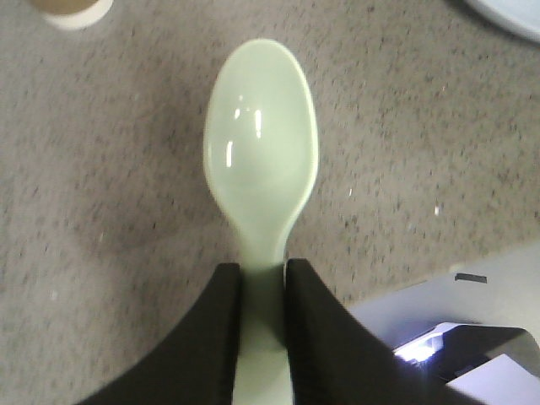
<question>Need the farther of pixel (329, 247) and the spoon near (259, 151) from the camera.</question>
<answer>pixel (329, 247)</answer>
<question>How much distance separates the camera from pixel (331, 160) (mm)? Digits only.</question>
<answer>275</answer>
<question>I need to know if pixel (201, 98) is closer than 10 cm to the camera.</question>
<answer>no</answer>
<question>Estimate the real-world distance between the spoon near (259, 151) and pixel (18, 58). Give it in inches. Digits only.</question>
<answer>10.5</answer>
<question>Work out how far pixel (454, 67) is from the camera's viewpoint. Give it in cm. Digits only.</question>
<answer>29.2</answer>
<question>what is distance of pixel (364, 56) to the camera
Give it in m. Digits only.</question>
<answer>0.297</answer>
